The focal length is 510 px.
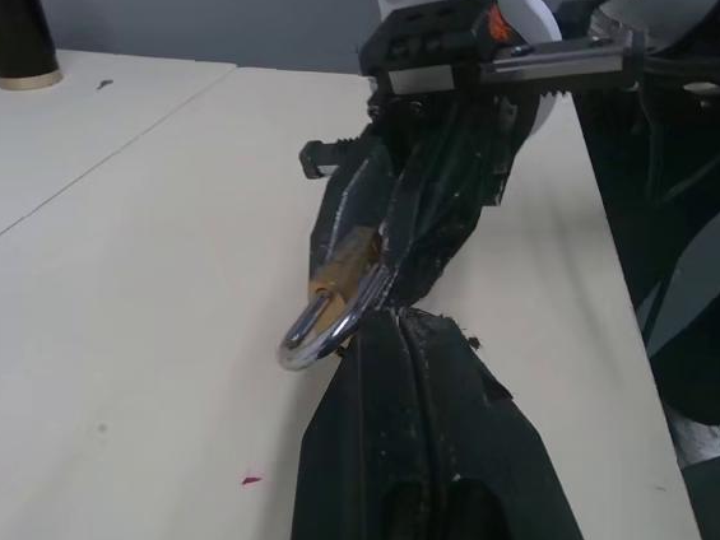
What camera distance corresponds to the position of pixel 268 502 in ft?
0.613

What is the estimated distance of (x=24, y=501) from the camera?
18.6 centimetres

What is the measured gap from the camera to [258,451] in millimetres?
203

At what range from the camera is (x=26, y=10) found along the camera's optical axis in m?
0.533

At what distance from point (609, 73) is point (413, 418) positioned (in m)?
0.111

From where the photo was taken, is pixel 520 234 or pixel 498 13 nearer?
pixel 498 13

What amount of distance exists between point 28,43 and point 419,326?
64.6cm

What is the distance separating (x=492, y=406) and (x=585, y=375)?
192mm

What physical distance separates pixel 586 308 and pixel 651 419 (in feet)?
0.230

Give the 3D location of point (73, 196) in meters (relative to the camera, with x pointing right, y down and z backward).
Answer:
(-0.211, -0.054, -0.368)

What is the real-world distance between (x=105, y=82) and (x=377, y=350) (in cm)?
62.7

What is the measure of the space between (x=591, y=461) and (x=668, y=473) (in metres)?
0.029

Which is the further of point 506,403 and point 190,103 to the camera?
point 190,103

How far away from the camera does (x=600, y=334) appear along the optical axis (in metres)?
0.257

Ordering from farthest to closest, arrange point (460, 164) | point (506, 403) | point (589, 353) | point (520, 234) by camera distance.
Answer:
1. point (520, 234)
2. point (589, 353)
3. point (460, 164)
4. point (506, 403)

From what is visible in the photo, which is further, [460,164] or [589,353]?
[589,353]

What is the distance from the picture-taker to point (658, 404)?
0.735ft

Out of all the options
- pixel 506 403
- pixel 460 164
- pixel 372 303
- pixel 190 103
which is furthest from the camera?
pixel 190 103

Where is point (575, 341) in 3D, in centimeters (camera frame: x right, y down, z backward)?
(10.9, 3.7, -25.3)

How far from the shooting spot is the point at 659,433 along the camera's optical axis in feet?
0.696

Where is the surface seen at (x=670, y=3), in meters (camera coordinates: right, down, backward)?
(0.137, -0.118, -0.221)

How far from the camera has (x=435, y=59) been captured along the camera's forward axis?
0.136m

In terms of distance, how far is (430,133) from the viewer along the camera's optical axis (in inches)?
5.46
